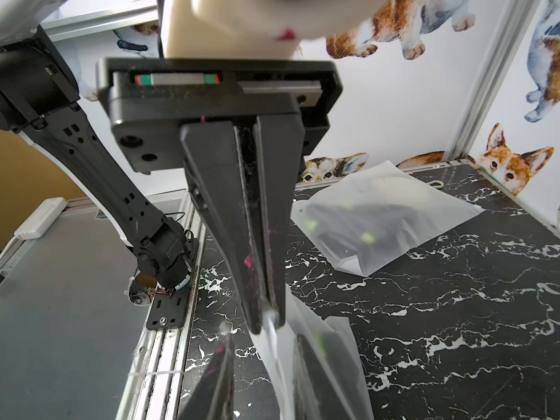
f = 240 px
pixel <381, 277> distance to camera: 0.455 m
depth to pixel <298, 350>: 0.084 m
range pixel <486, 17> to pixel <381, 277>: 0.554 m
farther from viewpoint pixel <385, 190> vs pixel <102, 174>: pixel <385, 190>
